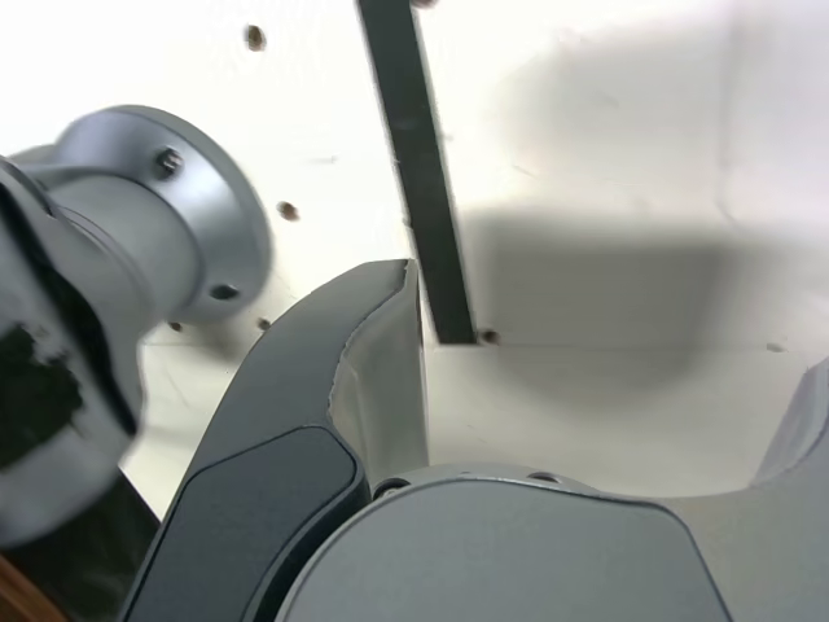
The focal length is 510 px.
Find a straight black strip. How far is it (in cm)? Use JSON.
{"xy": [416, 169], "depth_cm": 19.3}
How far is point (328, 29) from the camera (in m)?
0.17
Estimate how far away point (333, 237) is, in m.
0.22
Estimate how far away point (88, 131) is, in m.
0.21
